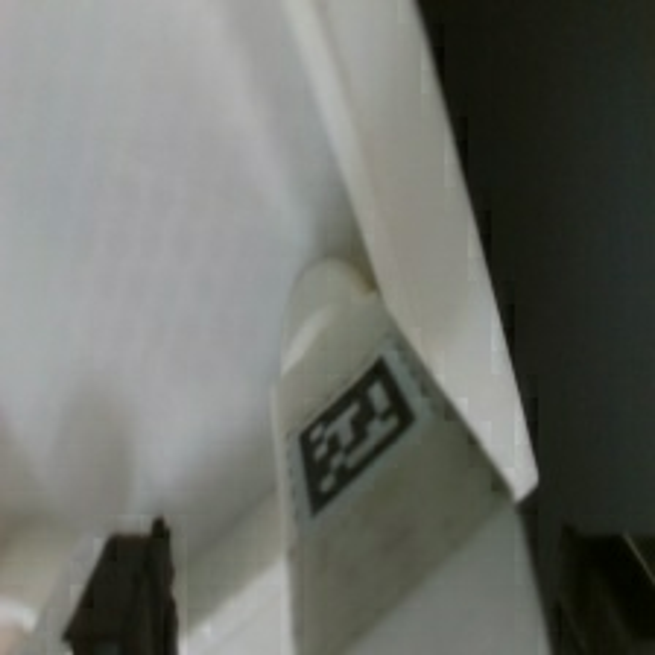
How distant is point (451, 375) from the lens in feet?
0.44

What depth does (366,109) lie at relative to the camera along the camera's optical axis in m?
0.12

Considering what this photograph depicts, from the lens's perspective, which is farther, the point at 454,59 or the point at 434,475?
the point at 454,59

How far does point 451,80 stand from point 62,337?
0.13 metres

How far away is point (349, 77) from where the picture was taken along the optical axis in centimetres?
11.6

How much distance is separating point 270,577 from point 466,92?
0.347ft

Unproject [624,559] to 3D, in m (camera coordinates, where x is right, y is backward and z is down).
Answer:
(0.047, -0.074, 0.021)

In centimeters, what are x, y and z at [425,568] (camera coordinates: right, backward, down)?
(1.3, -6.2, 1.9)

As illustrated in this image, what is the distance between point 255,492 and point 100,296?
0.06 metres

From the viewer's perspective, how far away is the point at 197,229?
0.15 meters

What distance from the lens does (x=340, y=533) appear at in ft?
0.24

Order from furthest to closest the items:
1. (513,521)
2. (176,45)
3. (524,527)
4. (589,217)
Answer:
(524,527) → (589,217) → (176,45) → (513,521)

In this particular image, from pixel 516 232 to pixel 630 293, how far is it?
4.6cm

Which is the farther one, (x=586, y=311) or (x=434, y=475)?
(x=586, y=311)

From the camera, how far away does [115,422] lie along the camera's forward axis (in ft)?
0.52

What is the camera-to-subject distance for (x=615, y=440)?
17.6cm

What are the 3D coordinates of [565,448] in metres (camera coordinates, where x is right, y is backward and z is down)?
(0.088, -0.175, 0.027)

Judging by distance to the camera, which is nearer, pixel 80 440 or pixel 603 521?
pixel 80 440

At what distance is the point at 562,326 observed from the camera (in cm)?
16.5

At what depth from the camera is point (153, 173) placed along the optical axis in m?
0.14

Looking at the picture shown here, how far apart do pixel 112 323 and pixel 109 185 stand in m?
0.03

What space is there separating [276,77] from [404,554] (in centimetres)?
9.9

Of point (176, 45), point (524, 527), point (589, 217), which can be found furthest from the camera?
point (524, 527)
